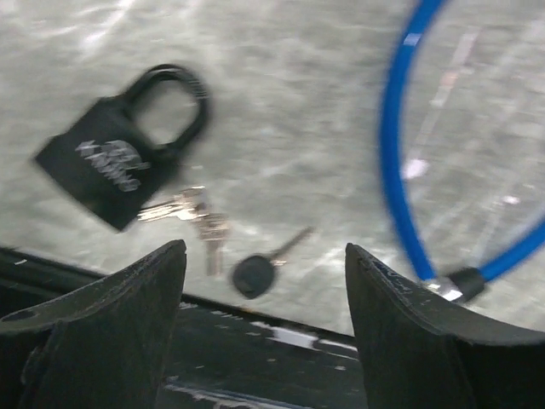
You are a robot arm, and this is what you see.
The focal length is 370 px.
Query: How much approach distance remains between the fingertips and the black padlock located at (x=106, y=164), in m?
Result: Approx. 0.050 m.
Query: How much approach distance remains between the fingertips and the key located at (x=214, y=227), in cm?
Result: 5.3 cm in the pointing direction.
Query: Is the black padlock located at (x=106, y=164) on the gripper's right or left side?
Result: Left, that's it.
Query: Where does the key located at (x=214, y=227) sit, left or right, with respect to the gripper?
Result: That's left.
